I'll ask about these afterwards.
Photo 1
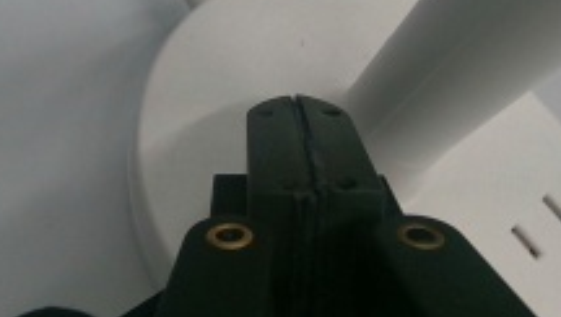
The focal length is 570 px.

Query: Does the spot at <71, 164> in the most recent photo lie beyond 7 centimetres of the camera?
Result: Yes.
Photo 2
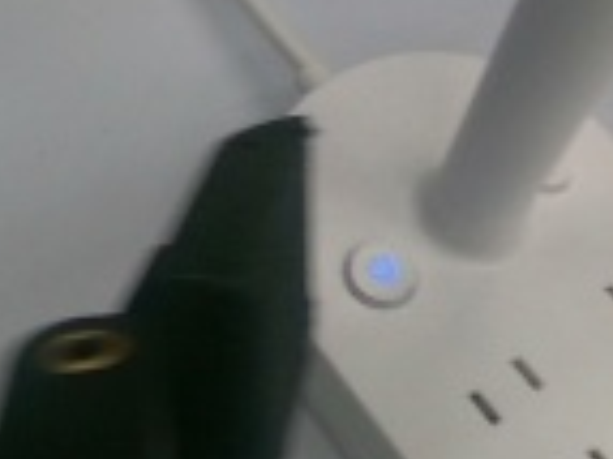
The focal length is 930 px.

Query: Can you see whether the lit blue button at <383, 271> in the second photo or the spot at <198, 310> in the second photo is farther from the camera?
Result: The lit blue button at <383, 271> in the second photo.
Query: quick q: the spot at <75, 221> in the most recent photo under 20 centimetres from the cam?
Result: No.
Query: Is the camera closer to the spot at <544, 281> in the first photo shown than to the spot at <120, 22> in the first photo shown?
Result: Yes.
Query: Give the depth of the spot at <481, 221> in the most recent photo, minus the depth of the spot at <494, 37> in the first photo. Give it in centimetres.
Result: 12.5 centimetres.
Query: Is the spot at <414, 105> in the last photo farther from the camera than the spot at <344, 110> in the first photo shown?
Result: Yes.
